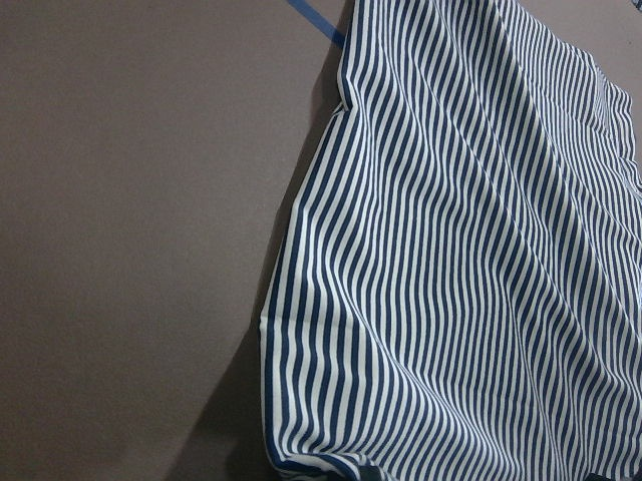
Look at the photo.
depth at the spot at [401, 296] (m): 0.243
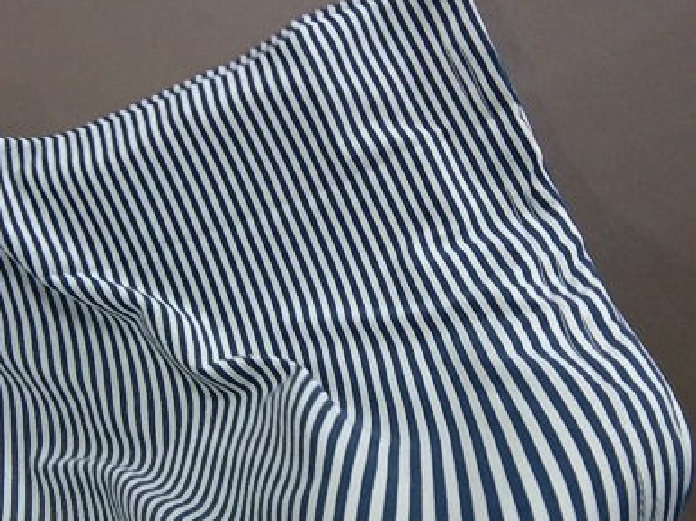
depth at the spot at [92, 245] (m): 0.387
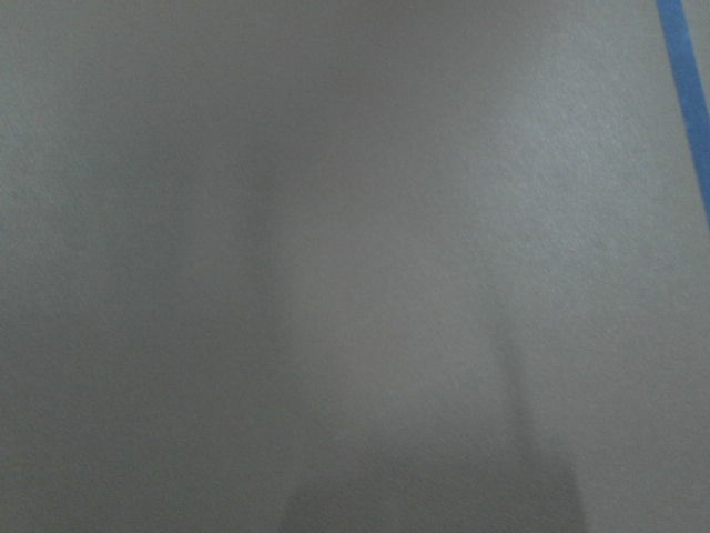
depth at the spot at [40, 150] (m): 0.208
